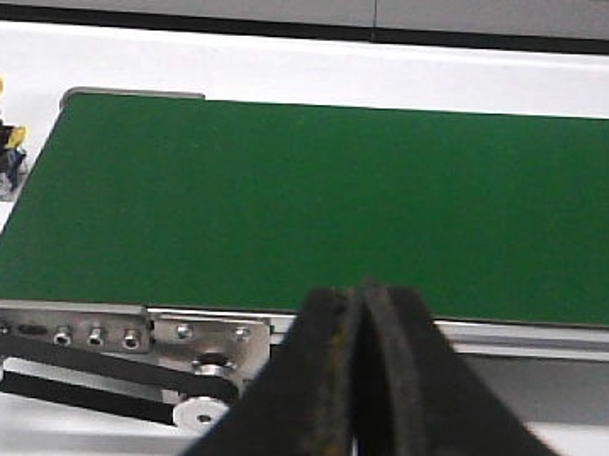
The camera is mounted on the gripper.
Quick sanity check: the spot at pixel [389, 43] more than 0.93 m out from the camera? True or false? false
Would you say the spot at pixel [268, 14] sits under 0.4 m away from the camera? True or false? false
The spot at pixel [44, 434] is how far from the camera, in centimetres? I'd say 40.2 cm.
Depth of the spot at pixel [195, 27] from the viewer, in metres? Roughly 0.655 m from the viewpoint.
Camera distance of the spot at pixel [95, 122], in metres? Around 0.455 m.
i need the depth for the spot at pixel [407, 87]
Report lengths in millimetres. The depth is 600 mm.
